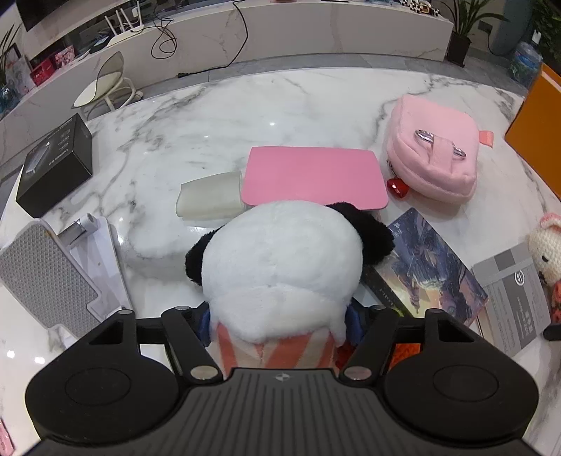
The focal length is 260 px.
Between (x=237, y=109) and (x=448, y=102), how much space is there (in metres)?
0.281

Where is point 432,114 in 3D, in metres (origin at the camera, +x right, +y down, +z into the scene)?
(0.136, -0.111, 0.192)

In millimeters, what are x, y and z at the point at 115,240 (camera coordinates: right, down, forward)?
(-148, 3, 199)

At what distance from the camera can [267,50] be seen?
1052mm

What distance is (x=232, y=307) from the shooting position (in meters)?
0.097

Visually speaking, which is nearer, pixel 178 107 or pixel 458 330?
pixel 458 330

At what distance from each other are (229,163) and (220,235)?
12.6 centimetres

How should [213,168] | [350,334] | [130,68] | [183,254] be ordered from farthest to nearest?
[130,68], [213,168], [183,254], [350,334]

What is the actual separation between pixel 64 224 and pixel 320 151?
0.272 m

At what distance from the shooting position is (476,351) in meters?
0.058

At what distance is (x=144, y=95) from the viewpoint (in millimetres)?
1015

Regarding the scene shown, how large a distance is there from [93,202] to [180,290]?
151mm

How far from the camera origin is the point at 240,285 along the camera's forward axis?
0.331 feet

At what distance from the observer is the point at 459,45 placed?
103.6 cm

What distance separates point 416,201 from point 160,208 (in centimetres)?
22.0

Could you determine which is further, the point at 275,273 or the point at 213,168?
the point at 213,168

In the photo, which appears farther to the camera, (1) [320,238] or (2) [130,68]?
(2) [130,68]

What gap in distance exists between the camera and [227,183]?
0.644ft

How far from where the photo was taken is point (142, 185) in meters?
0.225

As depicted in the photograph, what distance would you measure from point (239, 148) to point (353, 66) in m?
1.152

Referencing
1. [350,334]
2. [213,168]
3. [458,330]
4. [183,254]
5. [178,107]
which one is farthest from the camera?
[178,107]

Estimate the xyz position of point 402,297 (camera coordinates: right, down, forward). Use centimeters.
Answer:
(7.2, 3.7, 14.3)

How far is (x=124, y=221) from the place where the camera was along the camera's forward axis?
8.15 inches
